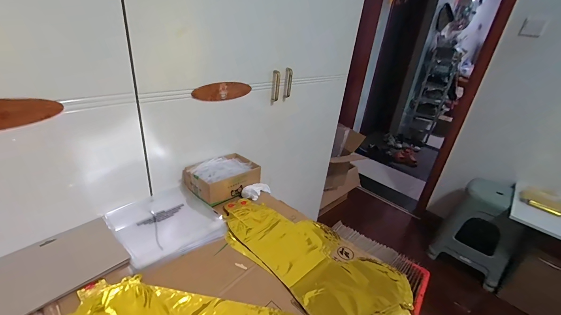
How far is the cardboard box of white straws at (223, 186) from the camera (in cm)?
73.5
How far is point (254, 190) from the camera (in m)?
0.73
